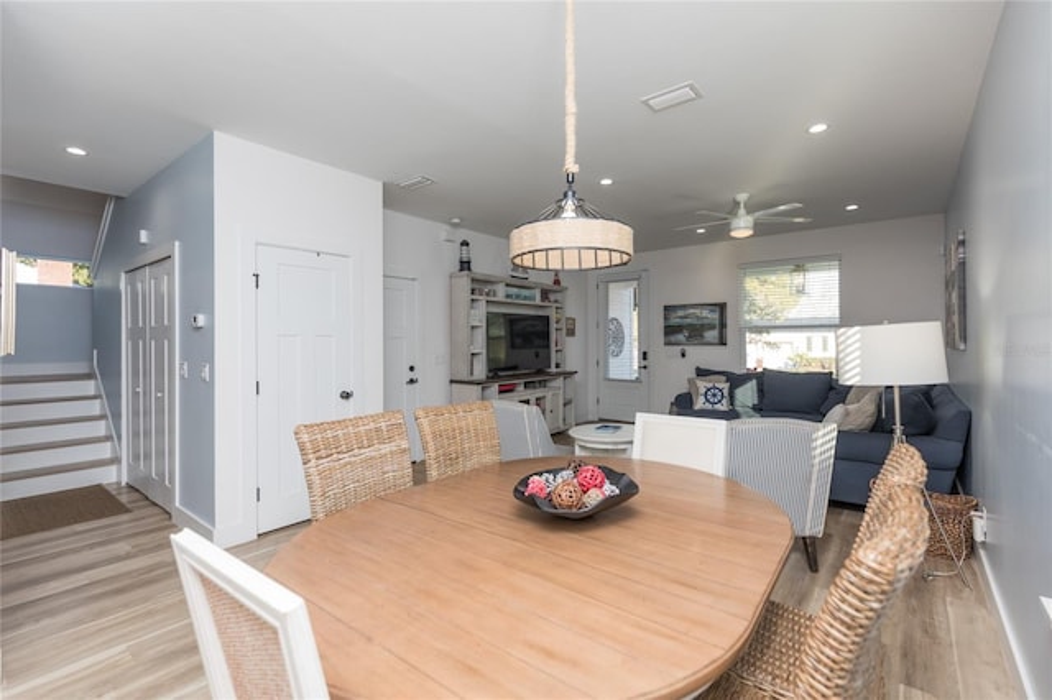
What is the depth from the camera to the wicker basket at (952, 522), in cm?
281.4
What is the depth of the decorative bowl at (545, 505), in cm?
147.5
